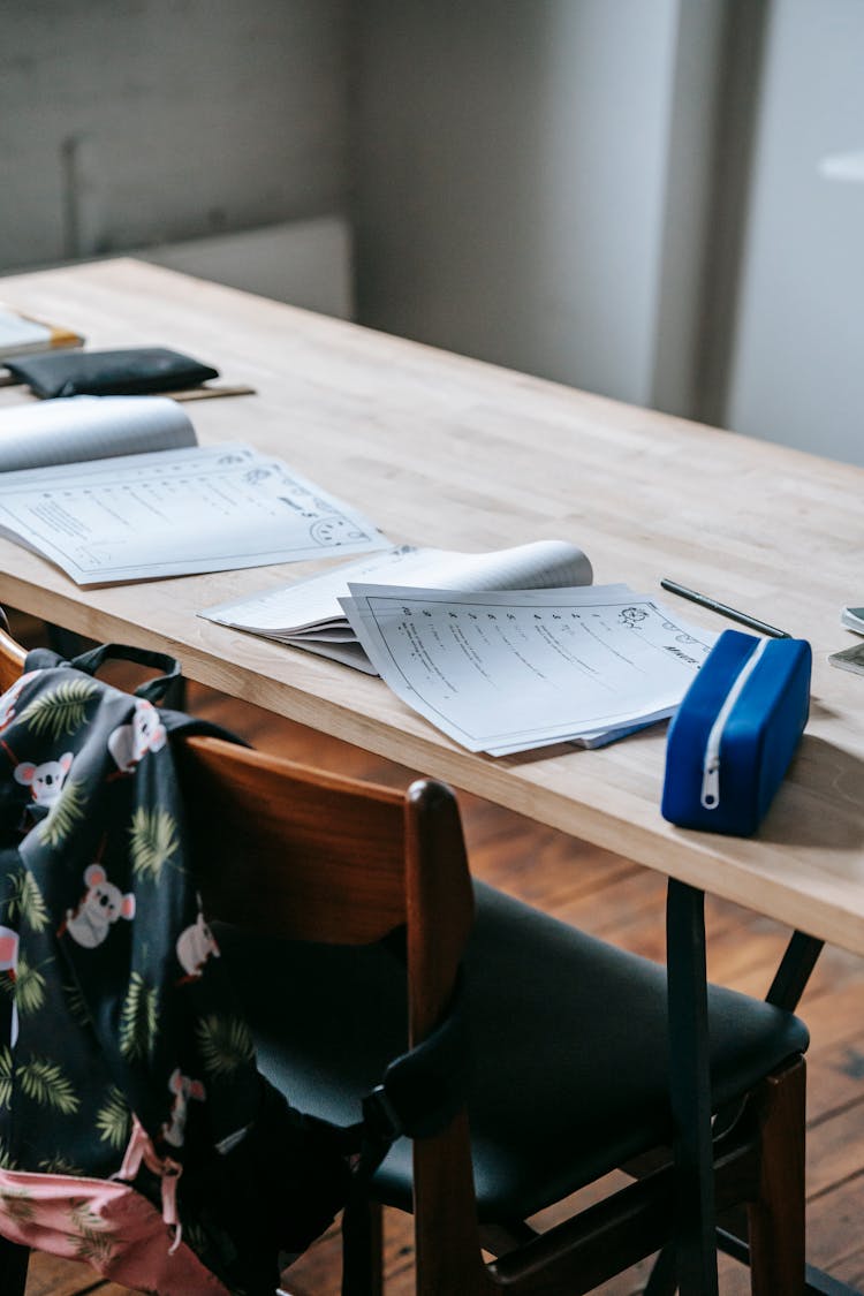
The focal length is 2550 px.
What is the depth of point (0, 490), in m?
1.960
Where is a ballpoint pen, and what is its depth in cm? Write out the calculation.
Position in the image: (725, 609)
Opposite edges: (661, 581), (789, 638)
Size in pixels = √((789 - 661)² + (638 - 581)²) = 140 px
Real size ≈ 9.6 cm
Distance from the camera = focal length · real size / size in pixels = 2550 · 9.6 / 140 = 174.9 cm
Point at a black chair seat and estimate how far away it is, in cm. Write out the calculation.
Position in the image: (520, 1035)
Opposite edges: (250, 1018), (800, 1050)
Size in pixels = √((800 - 250)² + (1050 - 1018)²) = 551 px
Real size ≈ 34.6 cm
Distance from the camera = focal length · real size / size in pixels = 2550 · 34.6 / 551 = 160.1 cm
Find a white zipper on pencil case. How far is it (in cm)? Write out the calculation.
Position in the image: (718, 732)
Opposite edges: (703, 805), (759, 641)
Size in pixels = √((759 - 703)² + (805 - 641)²) = 173 px
Real size ≈ 9.8 cm
Distance from the camera = focal length · real size / size in pixels = 2550 · 9.8 / 173 = 144.5 cm
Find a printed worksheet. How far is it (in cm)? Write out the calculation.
Position in the image: (528, 660)
Opposite edges: (364, 646), (694, 673)
Size in pixels = √((694 - 364)² + (673 - 646)²) = 331 px
Real size ≈ 21.1 cm
Distance from the camera = focal length · real size / size in pixels = 2550 · 21.1 / 331 = 162.6 cm
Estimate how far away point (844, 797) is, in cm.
150.0
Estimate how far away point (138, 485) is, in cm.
198.2
